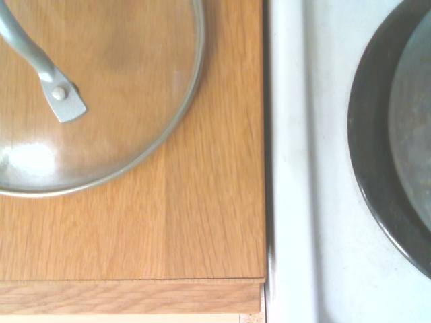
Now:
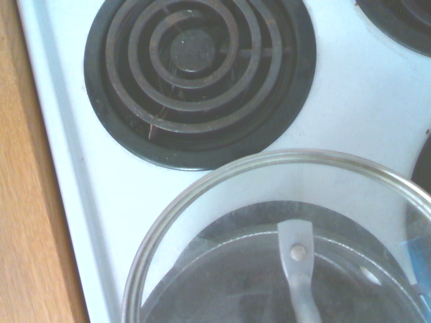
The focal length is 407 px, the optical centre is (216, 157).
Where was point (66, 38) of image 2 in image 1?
out of view
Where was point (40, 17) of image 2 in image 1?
out of view
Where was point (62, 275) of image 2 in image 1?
out of view
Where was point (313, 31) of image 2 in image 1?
out of view
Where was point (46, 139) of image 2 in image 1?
out of view
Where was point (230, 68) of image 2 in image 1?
out of view
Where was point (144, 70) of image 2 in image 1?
out of view
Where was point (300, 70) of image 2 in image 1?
out of view
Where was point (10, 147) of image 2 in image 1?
out of view
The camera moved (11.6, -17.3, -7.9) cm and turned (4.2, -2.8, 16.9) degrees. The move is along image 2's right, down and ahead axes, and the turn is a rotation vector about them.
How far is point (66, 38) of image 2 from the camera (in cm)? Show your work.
In image 1: out of view, so can't triangulate
Depth ≈ 33.0 cm
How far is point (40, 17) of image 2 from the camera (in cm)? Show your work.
In image 1: out of view, so can't triangulate
Depth ≈ 33.4 cm
